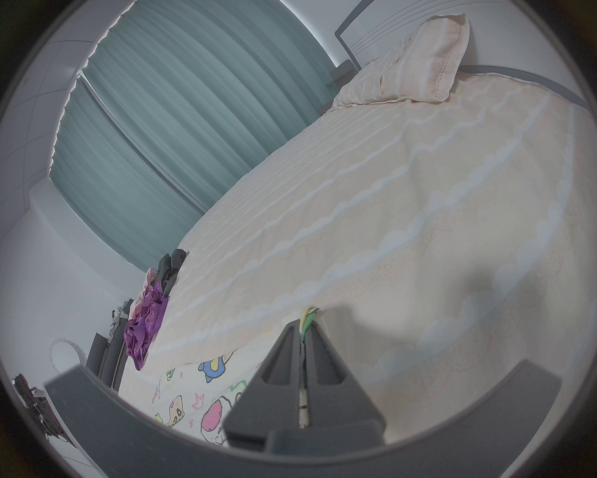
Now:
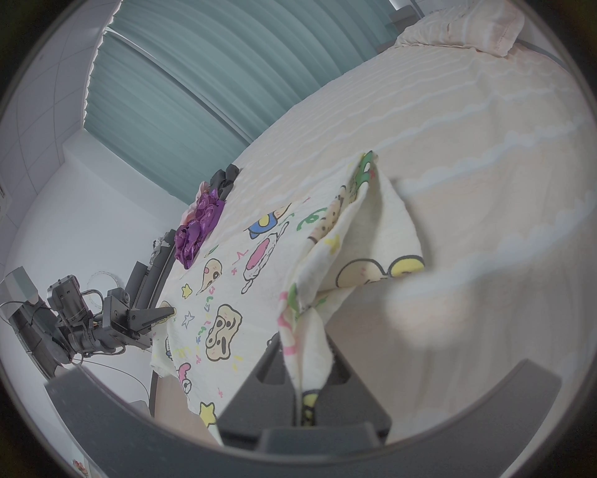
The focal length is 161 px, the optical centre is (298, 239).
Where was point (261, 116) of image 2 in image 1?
[213, 185]
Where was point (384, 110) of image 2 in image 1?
[293, 230]
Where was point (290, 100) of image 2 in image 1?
[240, 168]
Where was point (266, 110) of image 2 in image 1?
[218, 178]
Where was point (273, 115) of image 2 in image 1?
[225, 183]
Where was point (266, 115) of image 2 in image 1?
[218, 183]
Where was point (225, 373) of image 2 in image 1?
out of view
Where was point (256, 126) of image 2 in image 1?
[209, 194]
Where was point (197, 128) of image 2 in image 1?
[152, 195]
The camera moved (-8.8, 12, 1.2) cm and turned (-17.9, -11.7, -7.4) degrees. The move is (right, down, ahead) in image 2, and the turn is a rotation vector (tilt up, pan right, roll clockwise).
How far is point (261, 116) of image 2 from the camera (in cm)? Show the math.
Match in image 1: (213, 185)
Lens distortion: too large to triangulate
Estimated depth: about 122.5 cm
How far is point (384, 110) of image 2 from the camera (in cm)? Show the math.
Match in image 1: (293, 230)
Lens distortion: too large to triangulate
Estimated depth: about 18.4 cm
